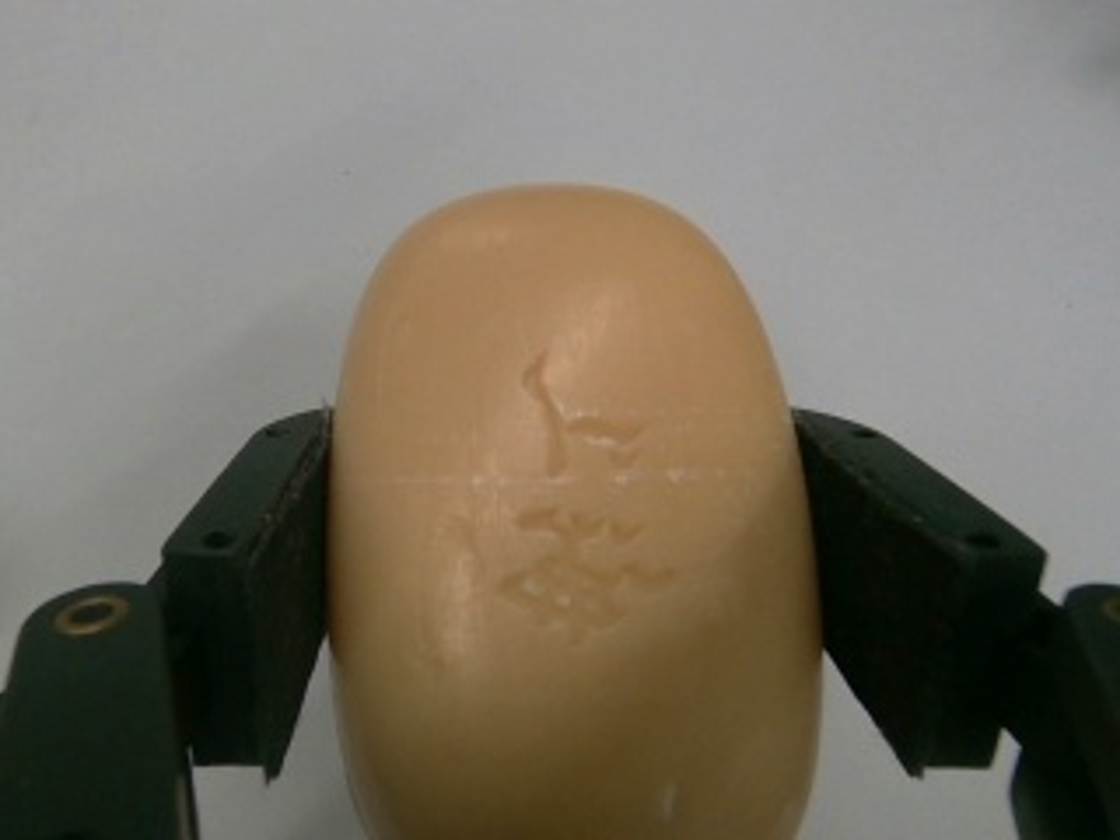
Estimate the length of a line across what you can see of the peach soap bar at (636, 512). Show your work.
Actual size ≈ 5.3 cm
Edge pixels: (330, 512), (806, 512)
Size in pixels = 806 - 330 = 476 px
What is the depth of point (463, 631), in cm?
7.4
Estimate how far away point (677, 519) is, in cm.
7.7
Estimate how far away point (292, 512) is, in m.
0.078
